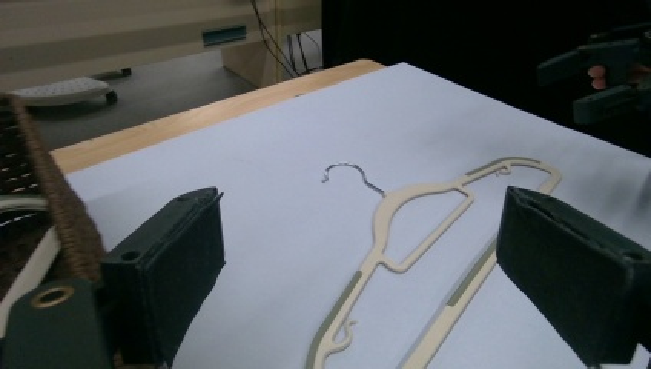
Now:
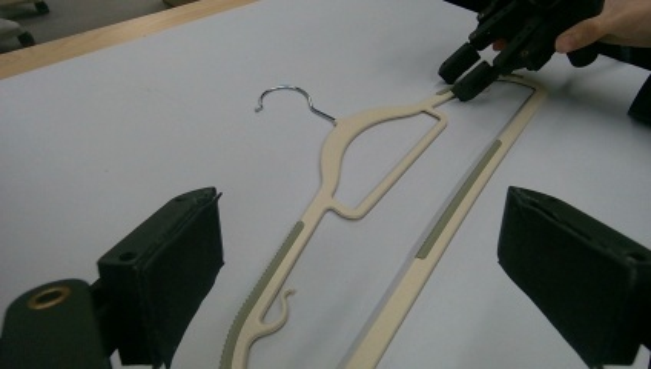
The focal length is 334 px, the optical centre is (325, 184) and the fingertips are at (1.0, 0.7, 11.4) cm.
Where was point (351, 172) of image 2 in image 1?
[397, 235]
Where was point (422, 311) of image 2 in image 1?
[451, 345]
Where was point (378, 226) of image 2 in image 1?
[418, 279]
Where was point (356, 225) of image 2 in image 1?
[401, 277]
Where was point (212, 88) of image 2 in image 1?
[289, 161]
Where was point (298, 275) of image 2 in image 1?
[358, 311]
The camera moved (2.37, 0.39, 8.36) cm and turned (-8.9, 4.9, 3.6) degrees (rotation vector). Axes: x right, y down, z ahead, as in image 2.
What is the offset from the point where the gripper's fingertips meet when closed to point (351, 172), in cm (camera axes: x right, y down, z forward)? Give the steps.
Match in image 1: (397, 235)
Lens distortion: small
With the camera's turn undone = (397, 235) rotated by (8.9, -4.9, -3.6) degrees = (368, 179)
Disparity in x = 368 - 351 = 17 px
Pixels from centre = 368 - 325 = 43 px
Depth = (focal length × move right - pixels from centre × move ahead) / disparity = (334 × 2.37 - 43 × 8.36) / 17 = (791.58 - 359.48) / 17 = 432.1 / 17 = 25.4 cm
Right of the camera = (x - centre x) × depth / focal length = (351 - 325) × 25.4 / 334 = 2.0 cm
Down from the camera = (y - centre y) × depth / focal length = (172 - 184) × 25.4 / 334 = -0.9 cm
From the fingertips = (right, down, depth) - fingertips = (2.0, -0.9, 25.4) - (1.0, 0.7, 11.4) = (1.0, -1.6, 14.0) cm
Would the fingertips close on that exact spot? no
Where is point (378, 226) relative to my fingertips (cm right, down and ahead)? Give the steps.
Match in image 1: (418, 279)
Lens distortion: small
With the camera's turn undone = (418, 279) rotated by (8.9, -4.9, -3.6) degrees = (389, 219)
Disparity in x = 389 - 378 = 11 px
Pixels from centre = 389 - 325 = 64 px
Depth = (focal length × move right - pixels from centre × move ahead) / disparity = (334 × 2.37 - 64 × 8.36) / 11 = (791.58 - 535.04) / 11 = 256.54 / 11 = 23.3 cm
Right of the camera = (x - centre x) × depth / focal length = (378 - 325) × 23.3 / 334 = 3.7 cm
Down from the camera = (y - centre y) × depth / focal length = (226 - 184) × 23.3 / 334 = 2.9 cm
From the fingertips = (right, down, depth) - fingertips = (3.7, 2.9, 23.3) - (1.0, 0.7, 11.4) = (2.7, 2.2, 11.9) cm
Would the fingertips close on that exact spot? no
